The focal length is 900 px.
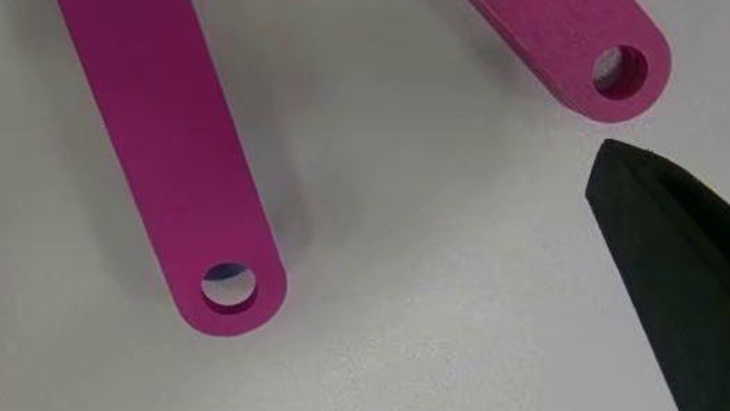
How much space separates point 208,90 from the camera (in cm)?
14.2

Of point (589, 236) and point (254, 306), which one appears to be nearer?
point (254, 306)

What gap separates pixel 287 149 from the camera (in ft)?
0.52

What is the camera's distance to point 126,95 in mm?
139

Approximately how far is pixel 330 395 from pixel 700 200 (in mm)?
86

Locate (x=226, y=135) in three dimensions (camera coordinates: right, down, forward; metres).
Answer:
(-0.023, -0.011, 0.145)

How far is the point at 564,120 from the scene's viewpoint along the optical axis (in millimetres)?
167

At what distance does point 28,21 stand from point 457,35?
0.238 feet

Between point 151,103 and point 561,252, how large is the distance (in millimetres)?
81

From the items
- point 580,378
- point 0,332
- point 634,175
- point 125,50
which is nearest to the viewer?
point 634,175

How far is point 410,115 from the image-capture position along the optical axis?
0.16 m

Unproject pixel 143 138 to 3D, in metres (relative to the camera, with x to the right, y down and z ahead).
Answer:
(-0.036, -0.011, 0.142)

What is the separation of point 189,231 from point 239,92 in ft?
0.08

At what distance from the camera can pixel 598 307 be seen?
18.0 cm

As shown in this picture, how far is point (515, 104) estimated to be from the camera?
6.47 inches

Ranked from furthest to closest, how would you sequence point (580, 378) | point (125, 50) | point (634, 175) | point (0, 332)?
point (580, 378), point (0, 332), point (125, 50), point (634, 175)

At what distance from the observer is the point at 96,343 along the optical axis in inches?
6.39

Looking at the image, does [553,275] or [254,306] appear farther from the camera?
[553,275]

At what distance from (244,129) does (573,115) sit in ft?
0.19

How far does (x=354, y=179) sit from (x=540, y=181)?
1.32 inches

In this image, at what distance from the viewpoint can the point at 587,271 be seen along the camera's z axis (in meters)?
0.18

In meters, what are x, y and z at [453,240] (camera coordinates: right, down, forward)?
(0.015, 0.006, 0.170)

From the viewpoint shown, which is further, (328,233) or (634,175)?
(328,233)
